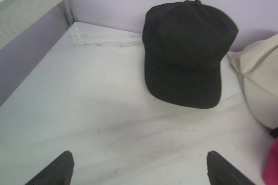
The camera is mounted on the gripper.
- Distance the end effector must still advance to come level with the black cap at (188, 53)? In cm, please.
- 20.7 cm.
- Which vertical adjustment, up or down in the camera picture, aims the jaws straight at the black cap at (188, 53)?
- Up, as the camera sees it.
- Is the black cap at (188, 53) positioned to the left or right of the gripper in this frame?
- That's right.
